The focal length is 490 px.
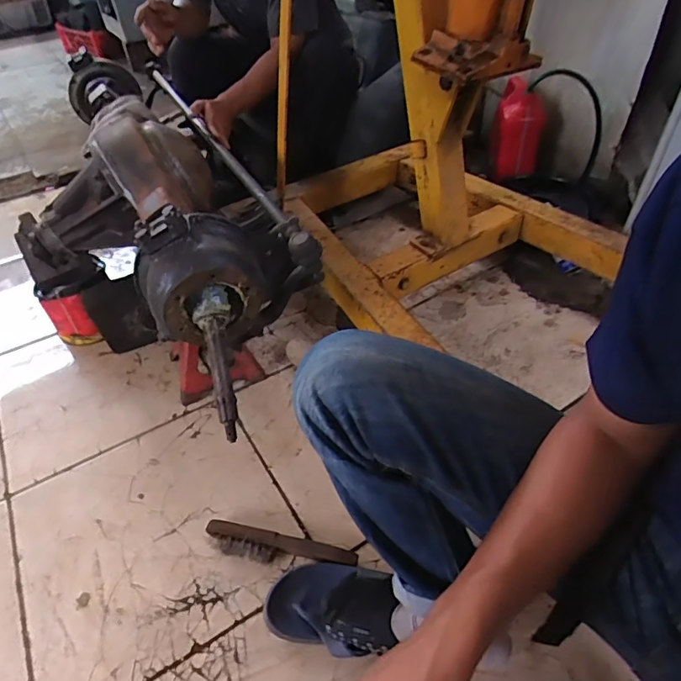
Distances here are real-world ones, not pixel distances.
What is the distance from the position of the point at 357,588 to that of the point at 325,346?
1.333ft

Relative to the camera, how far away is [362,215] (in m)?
1.48

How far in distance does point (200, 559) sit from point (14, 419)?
0.51m

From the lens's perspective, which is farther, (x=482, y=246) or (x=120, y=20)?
(x=120, y=20)

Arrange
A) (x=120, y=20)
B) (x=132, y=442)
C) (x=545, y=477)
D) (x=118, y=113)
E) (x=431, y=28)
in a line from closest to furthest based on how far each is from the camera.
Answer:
(x=545, y=477) < (x=431, y=28) < (x=132, y=442) < (x=118, y=113) < (x=120, y=20)

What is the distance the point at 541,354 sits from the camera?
40.10 inches

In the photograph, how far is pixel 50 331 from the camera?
1.17 meters

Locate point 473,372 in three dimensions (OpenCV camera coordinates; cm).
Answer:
(12.5, 2.9, 45.6)

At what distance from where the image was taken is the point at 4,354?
3.708 feet

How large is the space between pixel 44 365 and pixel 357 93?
1.12 metres

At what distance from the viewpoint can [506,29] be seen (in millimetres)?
710

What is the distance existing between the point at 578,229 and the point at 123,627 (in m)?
1.09

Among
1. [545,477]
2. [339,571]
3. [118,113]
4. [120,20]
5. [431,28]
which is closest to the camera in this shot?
[545,477]

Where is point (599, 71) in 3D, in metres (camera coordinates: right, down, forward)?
(0.640, -0.665, 1.209)

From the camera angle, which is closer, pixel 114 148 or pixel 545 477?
pixel 545 477

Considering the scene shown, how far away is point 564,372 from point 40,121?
232.6 centimetres

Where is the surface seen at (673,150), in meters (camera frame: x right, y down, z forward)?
(0.613, -0.350, 0.900)

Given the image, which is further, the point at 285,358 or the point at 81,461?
the point at 285,358

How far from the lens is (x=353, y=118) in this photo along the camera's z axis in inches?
58.97

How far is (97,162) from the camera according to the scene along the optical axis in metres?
0.90

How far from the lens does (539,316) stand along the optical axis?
1.09 metres

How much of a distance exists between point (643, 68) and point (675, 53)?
0.09m

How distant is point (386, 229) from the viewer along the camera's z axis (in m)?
1.41
